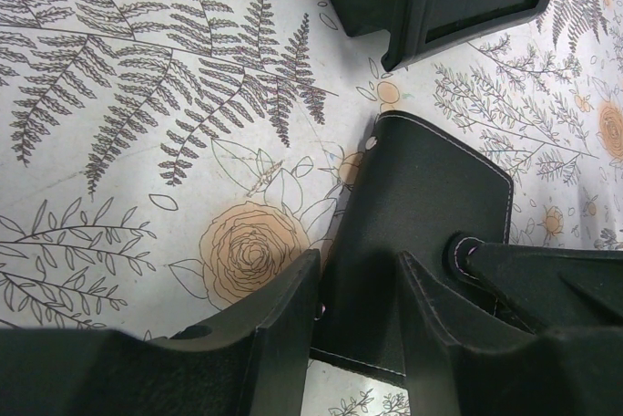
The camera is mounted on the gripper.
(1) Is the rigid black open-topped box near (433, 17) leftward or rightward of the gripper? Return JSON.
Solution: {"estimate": "right"}
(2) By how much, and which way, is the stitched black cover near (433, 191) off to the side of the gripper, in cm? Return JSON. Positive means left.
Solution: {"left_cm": -3.1}
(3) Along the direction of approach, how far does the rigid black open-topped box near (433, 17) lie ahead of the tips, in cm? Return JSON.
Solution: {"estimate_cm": 7.4}
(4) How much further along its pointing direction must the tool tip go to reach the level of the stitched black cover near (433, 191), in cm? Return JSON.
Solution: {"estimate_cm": 3.1}
